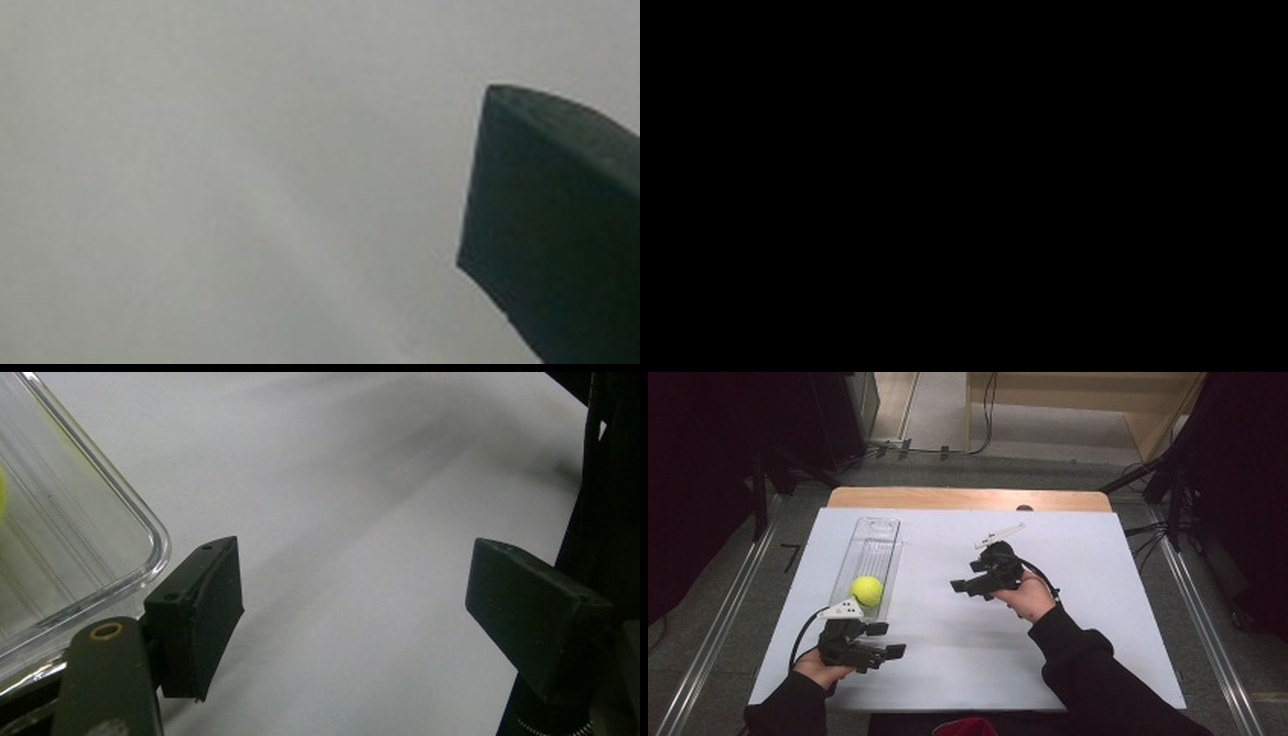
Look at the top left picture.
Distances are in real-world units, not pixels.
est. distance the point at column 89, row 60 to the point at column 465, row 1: 0.101 metres.
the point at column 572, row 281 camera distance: 0.091 metres.
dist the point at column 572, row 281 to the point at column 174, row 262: 0.118 metres.
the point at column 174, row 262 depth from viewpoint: 0.192 metres.
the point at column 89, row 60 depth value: 0.217 metres.
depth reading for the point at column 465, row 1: 0.217 metres.
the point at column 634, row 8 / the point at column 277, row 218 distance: 0.101 metres.
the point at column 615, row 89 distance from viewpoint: 0.204 metres.
